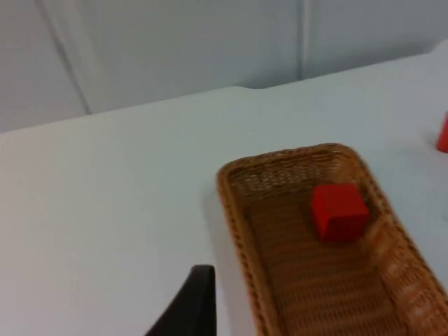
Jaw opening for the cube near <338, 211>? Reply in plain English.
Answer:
Roughly 6.9 cm.
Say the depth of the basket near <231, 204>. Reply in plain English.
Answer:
I'd estimate 51.8 cm.
